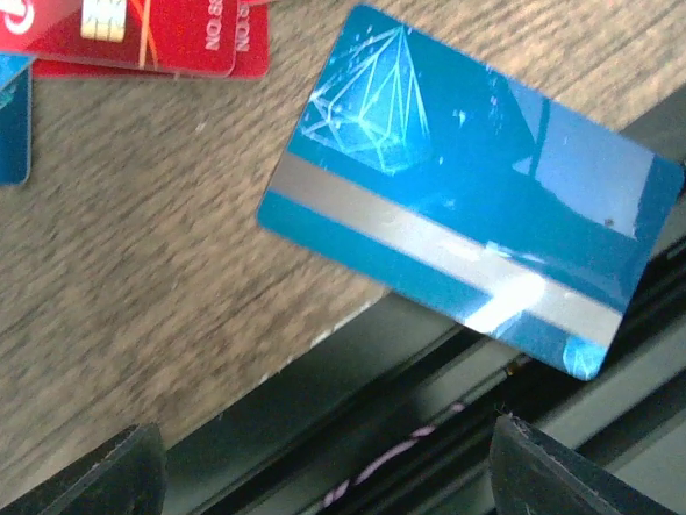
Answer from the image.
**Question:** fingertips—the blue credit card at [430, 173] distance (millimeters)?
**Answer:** about 63 millimeters

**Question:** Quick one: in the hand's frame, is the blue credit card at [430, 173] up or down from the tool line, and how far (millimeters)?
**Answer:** up 51 millimeters

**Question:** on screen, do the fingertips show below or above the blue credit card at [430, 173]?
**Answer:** below

